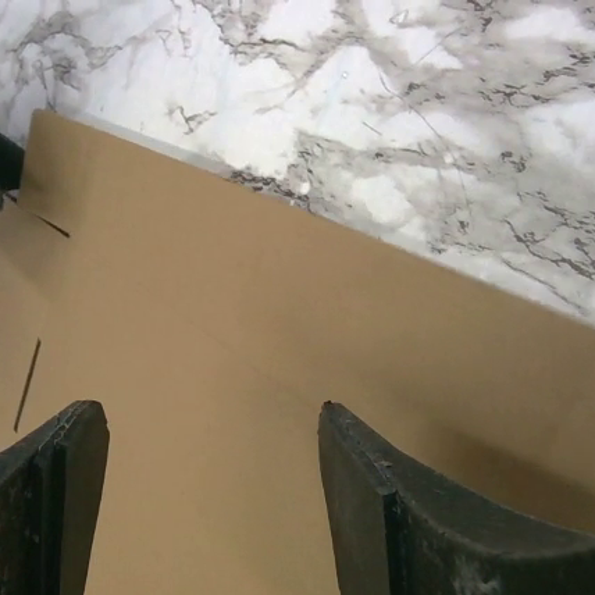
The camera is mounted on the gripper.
Input: How far are the pincers' tips from the box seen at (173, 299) in inches?
Output: It measures 4.6 in.
